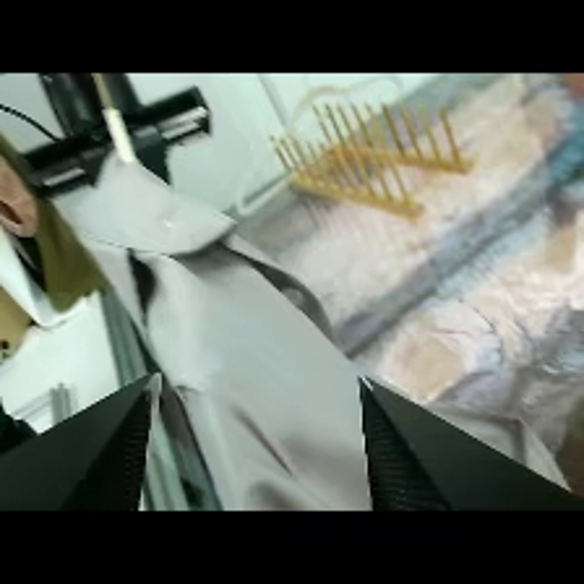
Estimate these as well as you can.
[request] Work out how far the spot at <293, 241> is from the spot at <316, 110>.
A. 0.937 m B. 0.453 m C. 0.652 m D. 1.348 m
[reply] B. 0.453 m
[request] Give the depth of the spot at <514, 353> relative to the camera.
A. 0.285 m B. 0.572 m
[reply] B. 0.572 m
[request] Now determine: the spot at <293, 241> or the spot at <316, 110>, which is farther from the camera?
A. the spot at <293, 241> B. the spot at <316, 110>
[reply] B. the spot at <316, 110>
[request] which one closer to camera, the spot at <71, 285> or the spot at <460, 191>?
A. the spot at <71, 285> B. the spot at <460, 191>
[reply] B. the spot at <460, 191>
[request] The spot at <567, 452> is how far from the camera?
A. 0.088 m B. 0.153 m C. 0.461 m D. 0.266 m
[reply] C. 0.461 m
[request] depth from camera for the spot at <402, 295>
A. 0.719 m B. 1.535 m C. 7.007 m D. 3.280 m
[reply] A. 0.719 m
